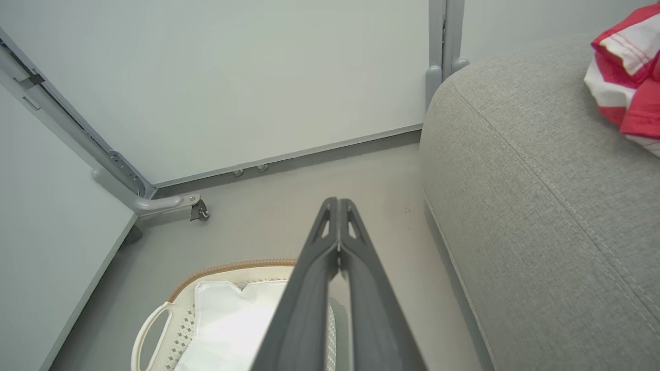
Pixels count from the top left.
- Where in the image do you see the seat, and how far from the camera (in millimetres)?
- (541, 180), 217 millimeters
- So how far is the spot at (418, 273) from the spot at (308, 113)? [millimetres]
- 487 millimeters
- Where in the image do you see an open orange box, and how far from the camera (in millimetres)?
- no open orange box in this image
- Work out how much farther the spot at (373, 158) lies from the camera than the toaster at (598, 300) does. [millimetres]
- not found
